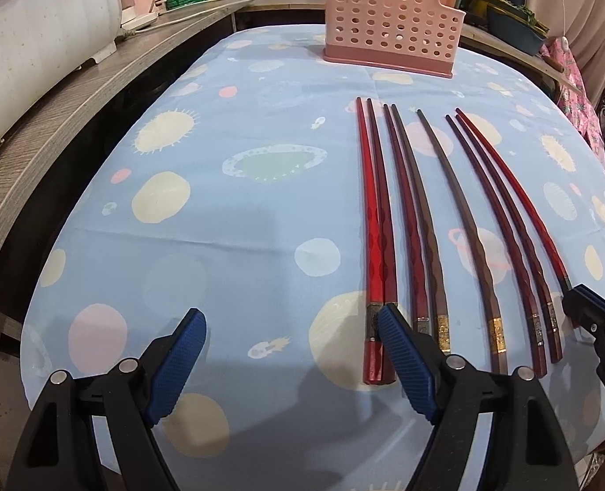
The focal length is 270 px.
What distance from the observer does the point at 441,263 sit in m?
0.14

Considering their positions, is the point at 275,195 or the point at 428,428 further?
the point at 275,195

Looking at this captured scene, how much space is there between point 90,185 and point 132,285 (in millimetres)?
128

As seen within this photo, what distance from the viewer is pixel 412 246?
0.15 meters

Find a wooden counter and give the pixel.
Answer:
[46, 143]

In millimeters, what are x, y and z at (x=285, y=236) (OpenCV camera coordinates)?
(-10, -5, 154)

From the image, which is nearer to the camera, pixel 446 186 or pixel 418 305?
pixel 418 305

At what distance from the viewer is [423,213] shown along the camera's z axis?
0.16 metres

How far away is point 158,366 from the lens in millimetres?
71

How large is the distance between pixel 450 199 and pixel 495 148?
10.8 centimetres

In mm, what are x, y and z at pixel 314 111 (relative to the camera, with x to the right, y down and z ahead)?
(11, -119, 220)

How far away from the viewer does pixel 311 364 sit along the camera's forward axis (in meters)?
0.12

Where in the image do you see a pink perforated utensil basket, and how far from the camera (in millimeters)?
(390, 33), 244 millimeters

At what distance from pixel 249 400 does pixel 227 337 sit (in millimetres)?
33

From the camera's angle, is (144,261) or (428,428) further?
(144,261)

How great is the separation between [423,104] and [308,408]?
28.0 cm

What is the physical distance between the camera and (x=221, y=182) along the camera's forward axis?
0.580ft

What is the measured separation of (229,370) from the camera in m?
0.12

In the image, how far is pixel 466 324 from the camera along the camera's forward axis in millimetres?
123
